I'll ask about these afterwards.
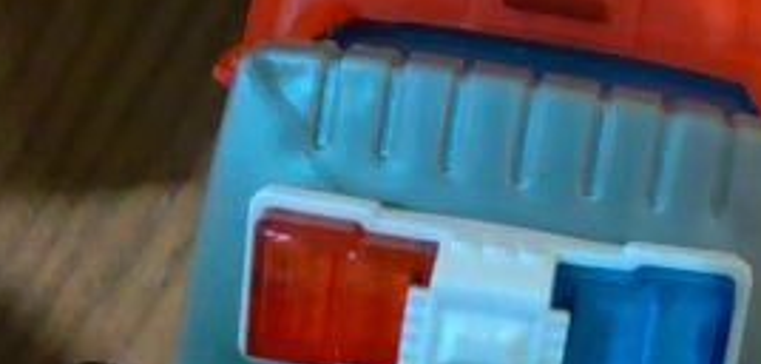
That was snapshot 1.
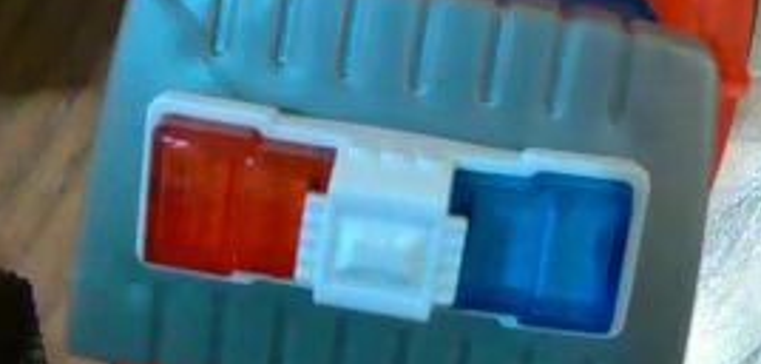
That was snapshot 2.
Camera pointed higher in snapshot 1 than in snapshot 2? yes
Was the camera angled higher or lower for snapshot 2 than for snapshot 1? lower
